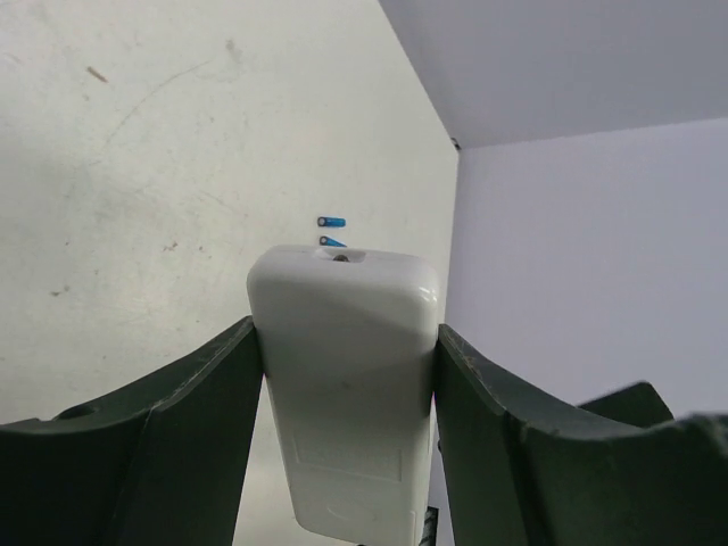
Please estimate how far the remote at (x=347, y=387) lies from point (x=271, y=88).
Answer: 34.7 centimetres
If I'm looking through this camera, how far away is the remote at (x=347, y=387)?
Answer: 13.6 centimetres
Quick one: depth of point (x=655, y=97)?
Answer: 73.9 centimetres
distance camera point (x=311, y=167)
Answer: 46.1 centimetres
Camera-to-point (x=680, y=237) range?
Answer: 74.6 centimetres
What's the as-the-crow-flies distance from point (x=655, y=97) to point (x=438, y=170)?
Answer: 37.5 centimetres
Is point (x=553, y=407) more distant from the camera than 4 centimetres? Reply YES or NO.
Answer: YES
